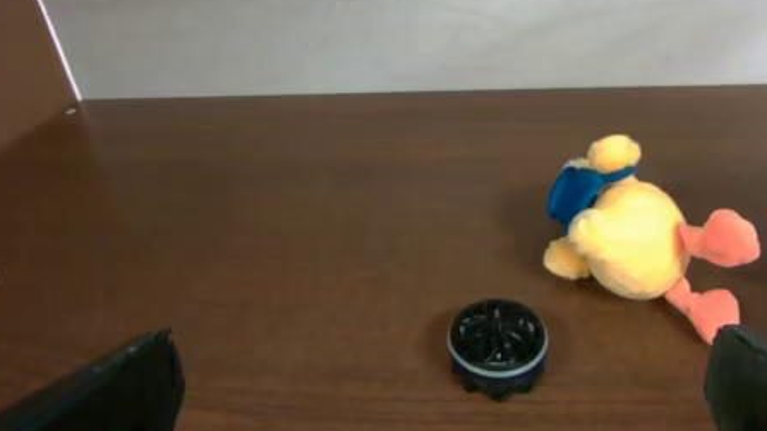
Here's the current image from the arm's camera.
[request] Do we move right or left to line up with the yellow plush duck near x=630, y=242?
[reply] right
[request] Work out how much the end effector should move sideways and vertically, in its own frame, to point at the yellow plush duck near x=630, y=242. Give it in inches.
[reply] right: 4 and down: 4
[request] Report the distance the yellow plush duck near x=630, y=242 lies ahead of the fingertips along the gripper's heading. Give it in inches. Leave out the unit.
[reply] 7
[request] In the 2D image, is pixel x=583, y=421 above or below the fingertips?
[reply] below
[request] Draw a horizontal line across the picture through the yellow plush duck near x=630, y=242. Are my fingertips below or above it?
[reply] below
